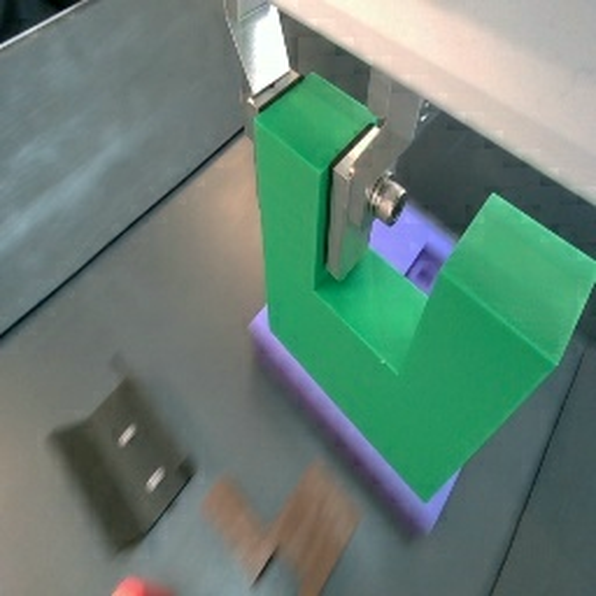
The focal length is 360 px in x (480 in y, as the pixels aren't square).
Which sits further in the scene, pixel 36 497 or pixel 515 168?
pixel 515 168

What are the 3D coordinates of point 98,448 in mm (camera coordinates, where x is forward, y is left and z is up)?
(387, 206, -121)

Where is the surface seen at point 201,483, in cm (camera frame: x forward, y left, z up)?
(38.4, 9.5, -14.8)

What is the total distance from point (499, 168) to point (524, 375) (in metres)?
0.446

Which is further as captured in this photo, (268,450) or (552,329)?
(268,450)

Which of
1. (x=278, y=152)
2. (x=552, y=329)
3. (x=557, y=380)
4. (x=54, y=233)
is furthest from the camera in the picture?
(x=54, y=233)

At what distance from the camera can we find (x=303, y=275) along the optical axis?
0.155 meters

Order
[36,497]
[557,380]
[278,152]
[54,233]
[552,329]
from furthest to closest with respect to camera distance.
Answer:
[54,233] > [557,380] > [36,497] > [278,152] > [552,329]

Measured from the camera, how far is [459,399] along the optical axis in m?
0.121

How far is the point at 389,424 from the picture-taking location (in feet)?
0.551

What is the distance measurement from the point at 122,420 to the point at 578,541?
0.459 metres

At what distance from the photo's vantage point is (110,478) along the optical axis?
1.220 ft

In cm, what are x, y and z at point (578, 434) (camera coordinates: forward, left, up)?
(38.7, -30.9, -11.0)

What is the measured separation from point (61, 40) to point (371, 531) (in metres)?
0.578

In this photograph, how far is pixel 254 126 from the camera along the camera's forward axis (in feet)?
0.414

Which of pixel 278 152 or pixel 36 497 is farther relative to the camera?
pixel 36 497

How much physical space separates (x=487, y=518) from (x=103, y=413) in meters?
0.422

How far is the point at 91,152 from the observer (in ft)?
1.604

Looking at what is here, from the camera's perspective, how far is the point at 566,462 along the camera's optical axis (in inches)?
14.81

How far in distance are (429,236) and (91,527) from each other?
0.451m

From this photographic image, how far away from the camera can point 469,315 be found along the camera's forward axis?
0.098m

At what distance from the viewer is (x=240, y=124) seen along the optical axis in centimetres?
60.5

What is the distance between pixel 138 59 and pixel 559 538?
65.8cm
